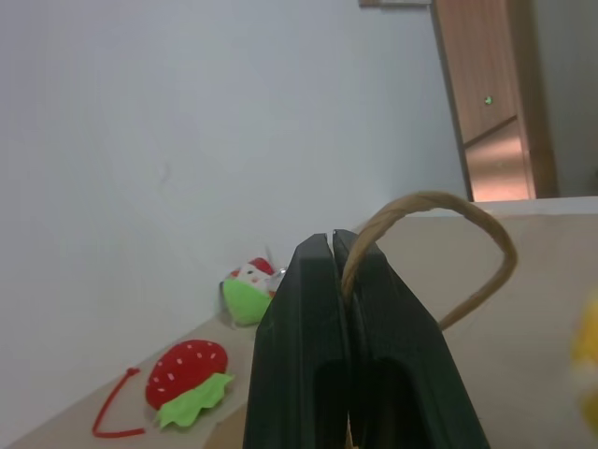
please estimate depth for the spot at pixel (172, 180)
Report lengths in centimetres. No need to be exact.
58 cm

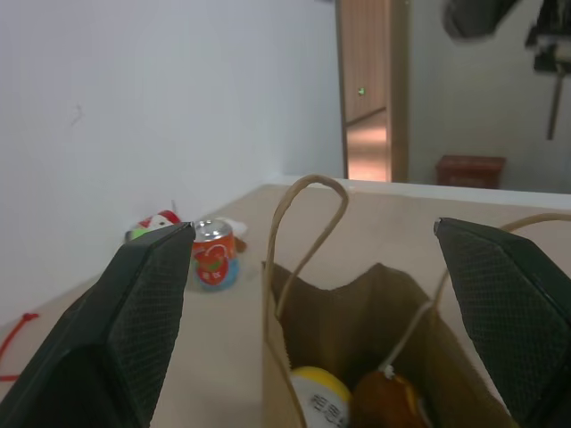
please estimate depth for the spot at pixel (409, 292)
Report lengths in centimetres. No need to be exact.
25 cm

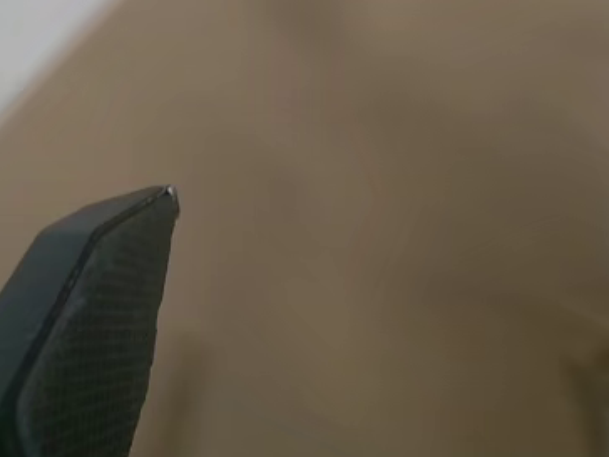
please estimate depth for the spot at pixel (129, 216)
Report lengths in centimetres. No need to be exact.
9 cm

